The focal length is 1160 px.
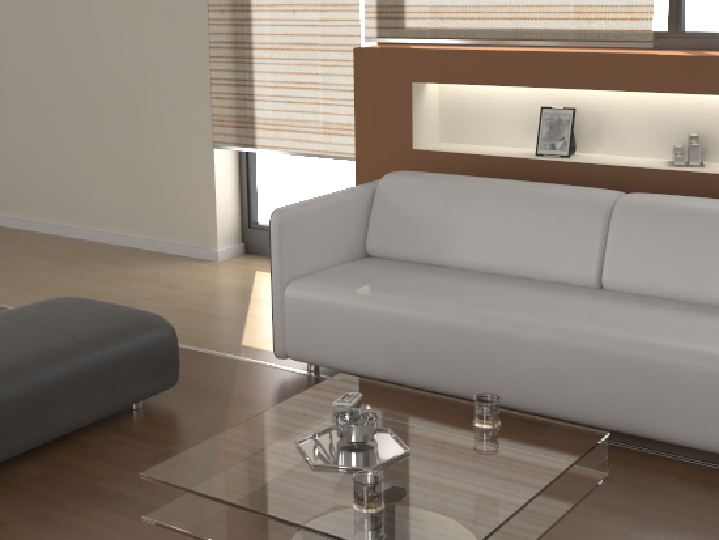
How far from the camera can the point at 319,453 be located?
311 cm

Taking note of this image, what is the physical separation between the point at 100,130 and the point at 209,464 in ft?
13.4

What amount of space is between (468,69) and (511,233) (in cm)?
98

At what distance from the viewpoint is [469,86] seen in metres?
5.48

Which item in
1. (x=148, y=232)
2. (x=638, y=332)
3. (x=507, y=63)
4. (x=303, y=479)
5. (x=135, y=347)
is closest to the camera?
(x=303, y=479)

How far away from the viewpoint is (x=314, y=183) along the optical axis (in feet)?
20.5

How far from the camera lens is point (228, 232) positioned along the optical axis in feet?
21.2

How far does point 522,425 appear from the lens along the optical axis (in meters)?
3.29

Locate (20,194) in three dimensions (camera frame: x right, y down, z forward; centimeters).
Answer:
(-215, -48, 727)

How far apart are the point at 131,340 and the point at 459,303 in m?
1.17

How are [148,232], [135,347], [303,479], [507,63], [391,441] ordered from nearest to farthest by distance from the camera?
[303,479], [391,441], [135,347], [507,63], [148,232]

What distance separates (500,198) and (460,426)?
1.55 metres

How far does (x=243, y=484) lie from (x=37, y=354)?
1194mm

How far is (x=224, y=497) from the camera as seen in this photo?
9.40 ft

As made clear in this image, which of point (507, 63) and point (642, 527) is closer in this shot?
point (642, 527)

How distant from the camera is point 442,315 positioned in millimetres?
4124

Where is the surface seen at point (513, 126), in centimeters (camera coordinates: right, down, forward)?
(72, -67, 540)

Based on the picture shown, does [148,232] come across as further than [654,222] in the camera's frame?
Yes

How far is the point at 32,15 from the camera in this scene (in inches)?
270

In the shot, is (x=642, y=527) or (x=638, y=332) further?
(x=638, y=332)

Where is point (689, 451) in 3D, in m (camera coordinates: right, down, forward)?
(1.07, 0.58, 3.85)

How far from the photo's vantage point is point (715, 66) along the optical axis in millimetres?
4573

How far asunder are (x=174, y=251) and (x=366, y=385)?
3187 mm
